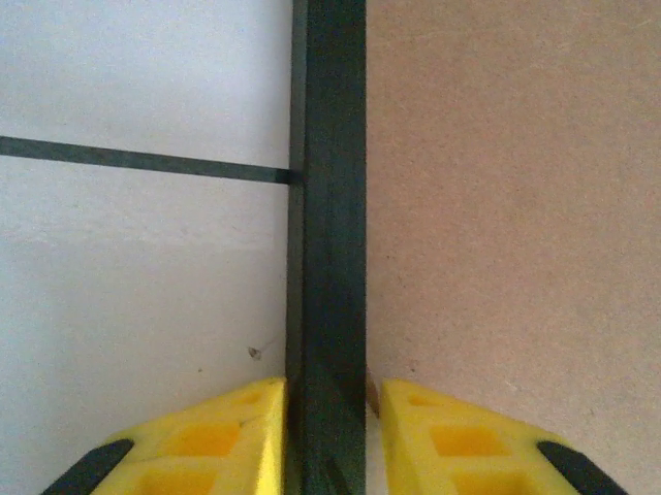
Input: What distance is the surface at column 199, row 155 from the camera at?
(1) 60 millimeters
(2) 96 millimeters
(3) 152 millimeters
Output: (2)
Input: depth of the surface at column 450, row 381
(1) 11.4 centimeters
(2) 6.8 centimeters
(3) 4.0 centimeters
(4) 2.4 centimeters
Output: (1)
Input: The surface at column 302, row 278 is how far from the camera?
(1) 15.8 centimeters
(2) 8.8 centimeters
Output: (2)
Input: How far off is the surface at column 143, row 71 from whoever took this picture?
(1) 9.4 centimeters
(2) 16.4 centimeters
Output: (1)
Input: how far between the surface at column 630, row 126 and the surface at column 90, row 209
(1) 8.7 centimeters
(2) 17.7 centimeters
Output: (2)
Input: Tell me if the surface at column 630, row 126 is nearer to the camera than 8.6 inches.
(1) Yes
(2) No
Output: (1)
